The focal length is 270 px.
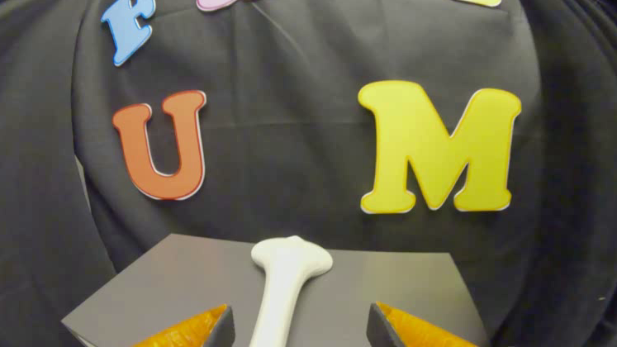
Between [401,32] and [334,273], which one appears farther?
[401,32]

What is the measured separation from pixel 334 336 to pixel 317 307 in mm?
55

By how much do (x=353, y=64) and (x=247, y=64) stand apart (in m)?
0.199

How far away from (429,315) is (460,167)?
1.147ft

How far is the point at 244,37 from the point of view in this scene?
0.454 metres

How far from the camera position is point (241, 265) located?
0.347 meters

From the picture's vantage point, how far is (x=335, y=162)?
509 mm

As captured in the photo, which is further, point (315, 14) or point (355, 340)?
point (315, 14)

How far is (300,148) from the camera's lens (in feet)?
1.654

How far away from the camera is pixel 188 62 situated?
18.58 inches

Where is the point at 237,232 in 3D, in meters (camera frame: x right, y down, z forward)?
(-0.159, 0.148, 0.566)

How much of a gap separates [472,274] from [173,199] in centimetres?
76.8

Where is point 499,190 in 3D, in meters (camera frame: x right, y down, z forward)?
(0.417, 0.026, 0.470)

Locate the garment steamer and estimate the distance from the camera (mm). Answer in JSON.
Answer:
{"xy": [278, 301], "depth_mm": 247}

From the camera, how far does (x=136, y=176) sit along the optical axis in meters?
0.557

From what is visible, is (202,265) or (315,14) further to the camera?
(315,14)

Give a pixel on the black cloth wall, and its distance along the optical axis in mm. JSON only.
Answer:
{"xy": [297, 153], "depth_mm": 507}

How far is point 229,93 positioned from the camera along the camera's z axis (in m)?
0.487

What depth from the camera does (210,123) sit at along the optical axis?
50.7 cm
